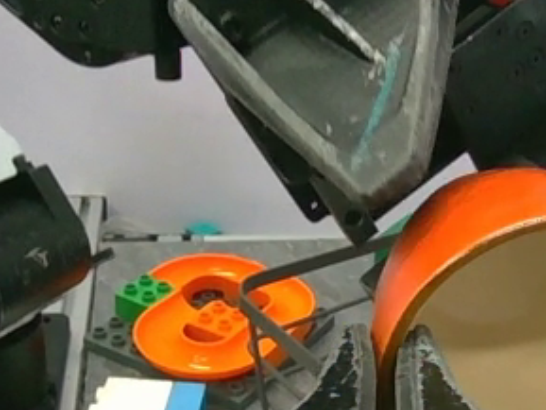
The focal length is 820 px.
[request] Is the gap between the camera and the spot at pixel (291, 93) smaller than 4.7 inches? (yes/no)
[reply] no
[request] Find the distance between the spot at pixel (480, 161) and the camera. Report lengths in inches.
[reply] 9.5 inches
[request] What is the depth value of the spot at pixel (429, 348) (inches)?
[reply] 4.9 inches
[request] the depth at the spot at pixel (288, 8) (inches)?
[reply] 7.5 inches
